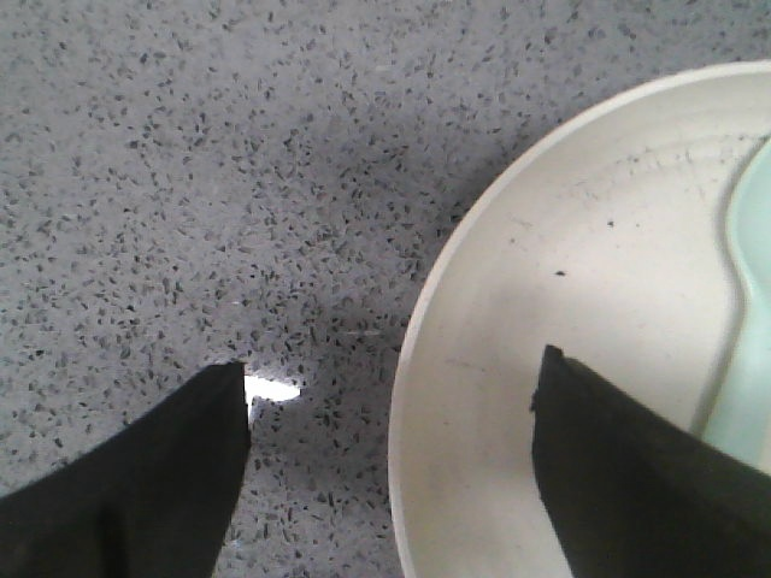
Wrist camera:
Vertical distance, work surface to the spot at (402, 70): 0.000m.
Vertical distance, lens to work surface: 0.177m.
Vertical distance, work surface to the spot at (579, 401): 0.075m.
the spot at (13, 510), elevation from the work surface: 0.112m.
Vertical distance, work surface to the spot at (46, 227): 0.000m.
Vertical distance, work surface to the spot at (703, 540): 0.106m.
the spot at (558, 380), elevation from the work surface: 0.066m.
